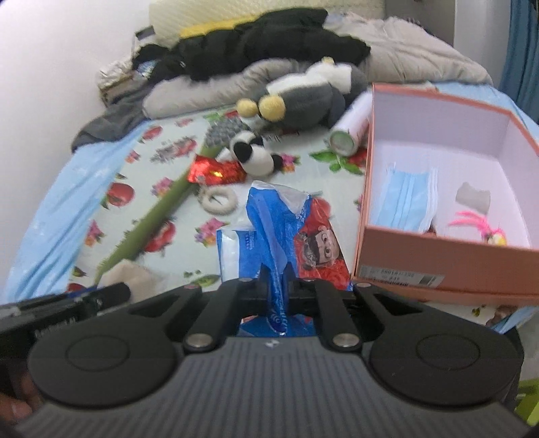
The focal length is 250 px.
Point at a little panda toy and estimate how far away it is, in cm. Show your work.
Location: (248, 149)
Opposite edges: (242, 167), (263, 146)
Span in pixels = √((263 − 242)² + (167 − 146)²) = 30 px
Actual span ≈ 4.9 cm
Depth = focal length × actual span ÷ span in pixels = 250 × 4.9 ÷ 30 = 40.8 cm
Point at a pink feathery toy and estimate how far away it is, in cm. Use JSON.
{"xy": [470, 218], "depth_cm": 29.8}
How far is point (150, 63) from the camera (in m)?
1.407
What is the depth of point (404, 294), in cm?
24.5
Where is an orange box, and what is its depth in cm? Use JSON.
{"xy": [478, 143], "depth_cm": 36.9}
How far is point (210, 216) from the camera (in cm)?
40.3
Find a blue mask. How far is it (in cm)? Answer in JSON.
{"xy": [408, 196], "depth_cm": 34.5}
